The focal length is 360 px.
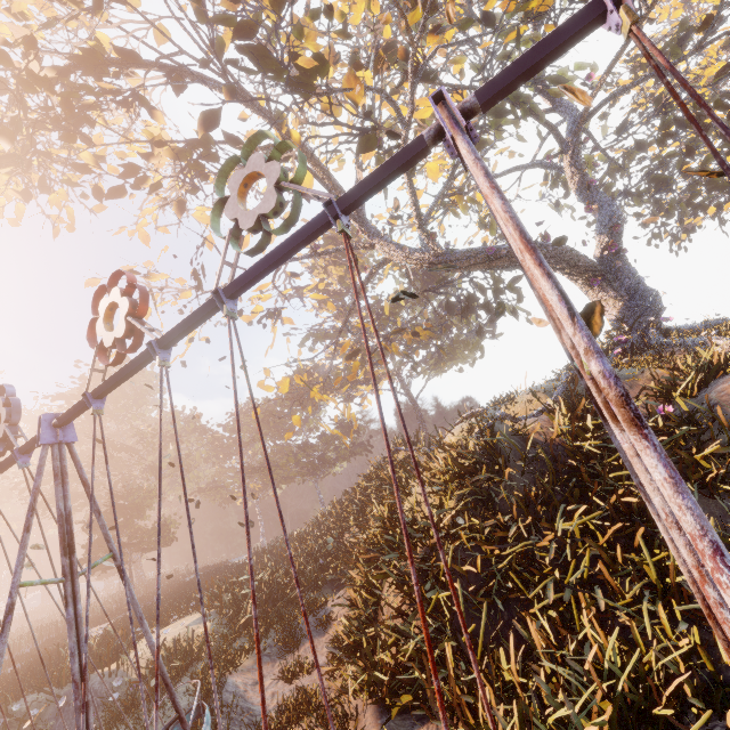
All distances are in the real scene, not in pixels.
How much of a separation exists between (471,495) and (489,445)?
1.29 meters

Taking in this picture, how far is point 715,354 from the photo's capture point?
9.05m

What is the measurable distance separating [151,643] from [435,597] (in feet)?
15.8

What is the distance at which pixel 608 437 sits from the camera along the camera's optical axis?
7754 mm

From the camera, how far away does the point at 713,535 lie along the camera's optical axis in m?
1.21

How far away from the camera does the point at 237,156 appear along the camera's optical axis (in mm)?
3676

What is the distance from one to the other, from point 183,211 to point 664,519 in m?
19.6

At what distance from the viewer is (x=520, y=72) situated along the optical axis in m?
2.35

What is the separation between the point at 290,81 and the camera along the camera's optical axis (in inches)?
420

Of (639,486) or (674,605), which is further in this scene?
(674,605)

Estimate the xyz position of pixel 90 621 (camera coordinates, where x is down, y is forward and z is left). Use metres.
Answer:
(18.94, 27.00, 20.29)

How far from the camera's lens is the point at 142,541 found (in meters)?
28.2

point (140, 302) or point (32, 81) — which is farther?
point (32, 81)

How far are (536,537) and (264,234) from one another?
717cm

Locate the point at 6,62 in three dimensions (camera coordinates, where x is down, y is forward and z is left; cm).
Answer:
(-933, 1125, 1106)

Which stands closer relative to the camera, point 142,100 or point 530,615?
point 530,615

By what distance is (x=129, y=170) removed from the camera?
15.7 meters

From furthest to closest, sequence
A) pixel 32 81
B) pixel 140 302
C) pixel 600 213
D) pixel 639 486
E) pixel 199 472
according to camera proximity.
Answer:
1. pixel 199 472
2. pixel 600 213
3. pixel 32 81
4. pixel 140 302
5. pixel 639 486

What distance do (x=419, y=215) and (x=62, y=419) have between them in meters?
12.3

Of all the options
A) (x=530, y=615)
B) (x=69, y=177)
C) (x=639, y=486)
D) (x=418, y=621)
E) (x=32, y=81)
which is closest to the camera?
(x=639, y=486)

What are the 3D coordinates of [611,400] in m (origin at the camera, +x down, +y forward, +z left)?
(0.15, 1.49, -1.01)

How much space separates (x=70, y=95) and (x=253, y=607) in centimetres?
1695

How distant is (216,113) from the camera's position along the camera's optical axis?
11000mm
